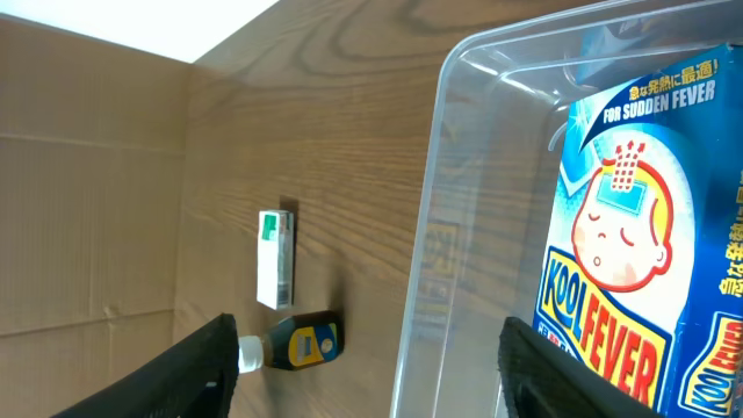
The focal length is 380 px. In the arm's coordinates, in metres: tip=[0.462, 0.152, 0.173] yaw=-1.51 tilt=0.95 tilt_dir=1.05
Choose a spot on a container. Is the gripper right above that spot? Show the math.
Container: pixel (529, 65)
Going straight down, the gripper lands at: (574, 289)
Gap right in the image: about -0.012 m
Gap up in the image: about 0.108 m
Image right, in the arm's axes = (cos(yaw), sin(yaw)) = (cos(-1.51), sin(-1.51)) = (0.061, -0.998)
Image up, in the arm's axes = (-sin(yaw), cos(yaw)) = (0.998, 0.061)
Move = gap right * image right + gap up * image up = -0.012 * (0.061, -0.998) + 0.108 * (0.998, 0.061) = (0.107, 0.019) m
New position = tip + move = (0.462, 0.152) + (0.107, 0.019) = (0.569, 0.171) m
Distance to move = sqrt(0.107^2 + 0.019^2) = 0.109 m
Lined up (within 0.02 m)? 0.109 >= 0.02, so no
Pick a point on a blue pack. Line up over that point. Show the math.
Blue pack: pixel (639, 309)
Going straight down, the gripper lands at: (574, 289)
Gap right in the image: about 0.031 m
Gap up in the image: about -0.001 m
Image right, in the arm's axes = (cos(yaw), sin(yaw)) = (cos(-1.51), sin(-1.51)) = (0.061, -0.998)
Image up, in the arm's axes = (-sin(yaw), cos(yaw)) = (0.998, 0.061)
Move = gap right * image right + gap up * image up = 0.031 * (0.061, -0.998) + (-0.001) * (0.998, 0.061) = (0.001, -0.031) m
New position = tip + move = (0.462, 0.152) + (0.001, -0.031) = (0.463, 0.121) m
Distance to move = sqrt(0.001^2 + (-0.031)^2) = 0.031 m
Lined up before moving (within 0.02 m)? 0.031 >= 0.02, so no
